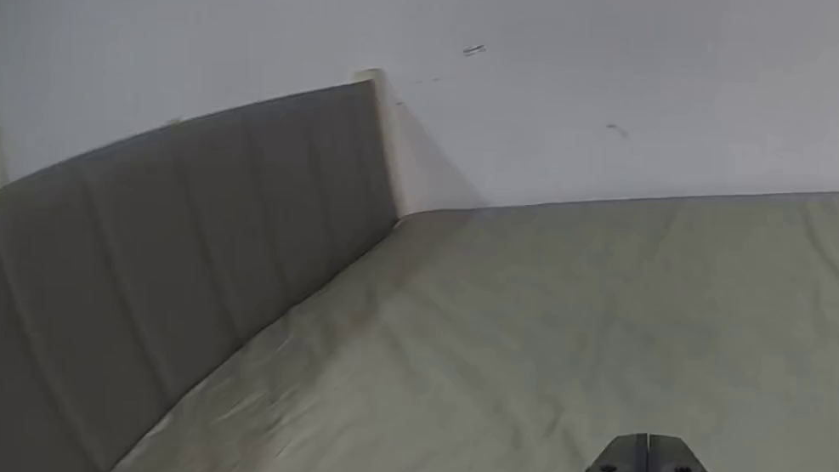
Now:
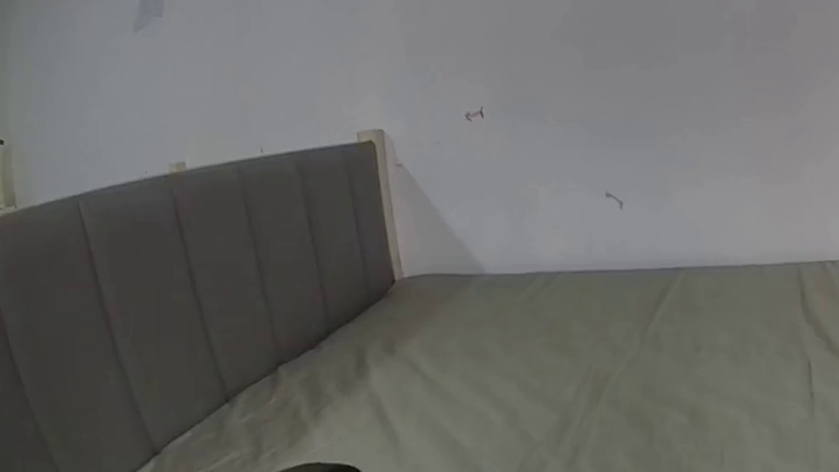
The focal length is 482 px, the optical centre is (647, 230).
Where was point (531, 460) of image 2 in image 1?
[551, 383]
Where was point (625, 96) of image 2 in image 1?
[628, 27]
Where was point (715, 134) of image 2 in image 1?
[718, 65]
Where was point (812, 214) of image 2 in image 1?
[814, 146]
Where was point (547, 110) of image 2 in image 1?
[549, 42]
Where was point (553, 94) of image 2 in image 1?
[555, 26]
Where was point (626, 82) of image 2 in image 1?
[629, 13]
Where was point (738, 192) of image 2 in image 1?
[741, 123]
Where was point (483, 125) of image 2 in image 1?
[484, 59]
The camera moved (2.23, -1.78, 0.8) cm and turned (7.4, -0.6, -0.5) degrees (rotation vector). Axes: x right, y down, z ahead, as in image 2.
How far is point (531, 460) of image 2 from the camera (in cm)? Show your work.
In image 1: (551, 383)
Lens distortion: too large to triangulate
Depth ≈ 47.4 cm
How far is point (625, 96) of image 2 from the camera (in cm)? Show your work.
In image 1: (628, 27)
Lens distortion: too large to triangulate
Depth ≈ 109.8 cm
